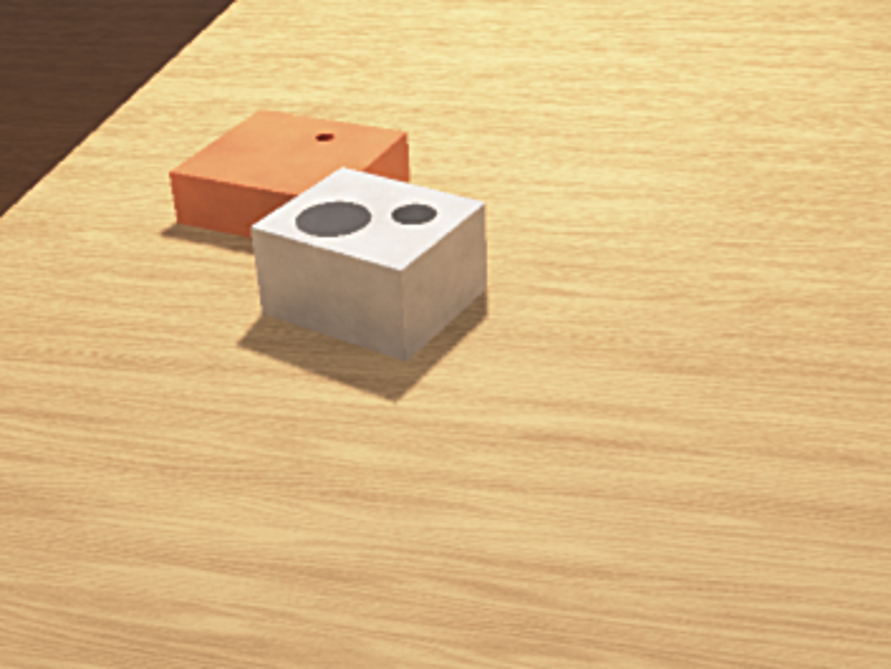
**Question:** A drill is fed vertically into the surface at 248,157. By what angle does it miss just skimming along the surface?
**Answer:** approx. 90°

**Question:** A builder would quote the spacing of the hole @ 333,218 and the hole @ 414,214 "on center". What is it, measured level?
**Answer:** approx. 46 mm

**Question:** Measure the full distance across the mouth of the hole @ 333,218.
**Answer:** approx. 44 mm

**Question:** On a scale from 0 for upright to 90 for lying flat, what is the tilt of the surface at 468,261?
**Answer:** approx. 0°

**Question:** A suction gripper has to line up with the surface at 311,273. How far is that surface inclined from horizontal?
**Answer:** approx. 90°

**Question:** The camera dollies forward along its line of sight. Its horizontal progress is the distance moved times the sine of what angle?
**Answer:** approx. 57°

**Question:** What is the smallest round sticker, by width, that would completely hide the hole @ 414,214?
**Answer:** approx. 26 mm

